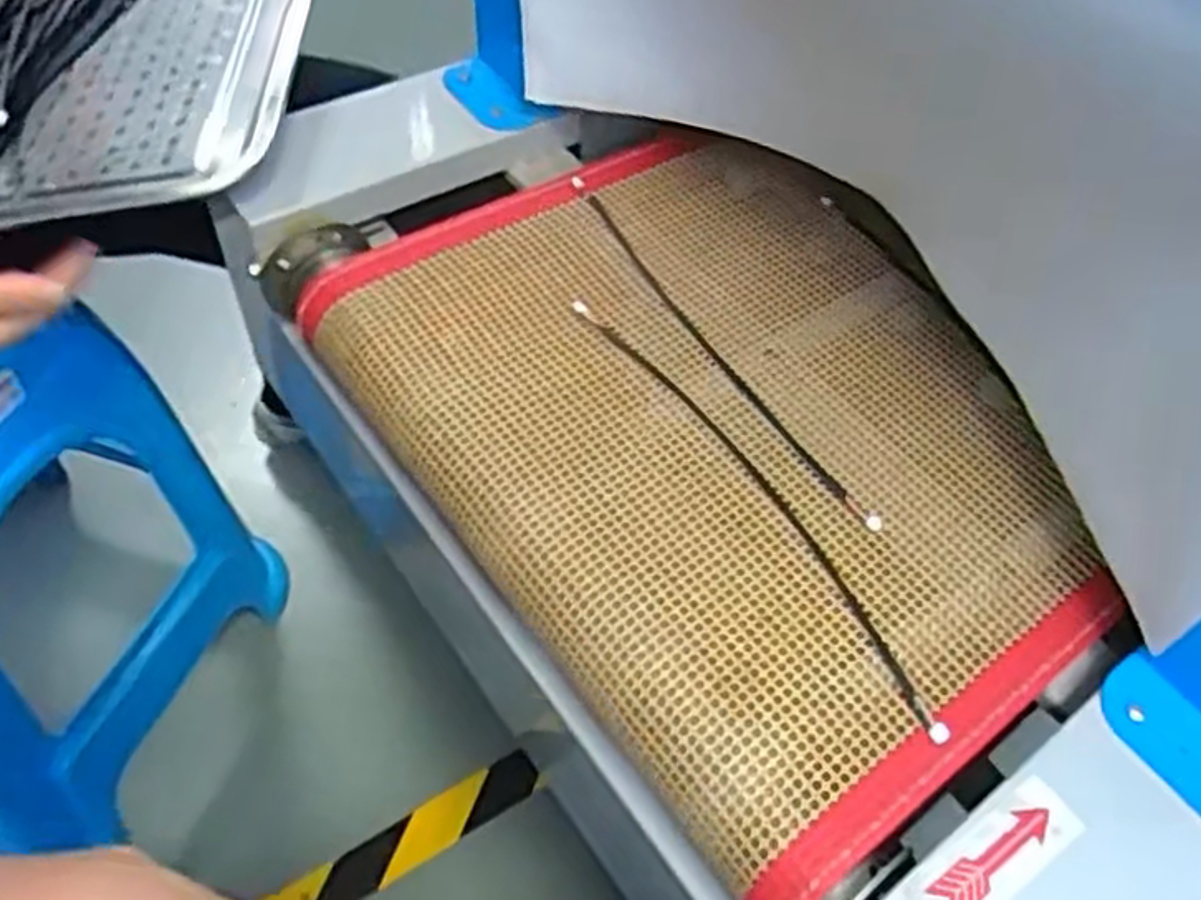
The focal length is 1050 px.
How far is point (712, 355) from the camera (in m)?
0.552
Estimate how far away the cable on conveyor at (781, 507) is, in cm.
49.5
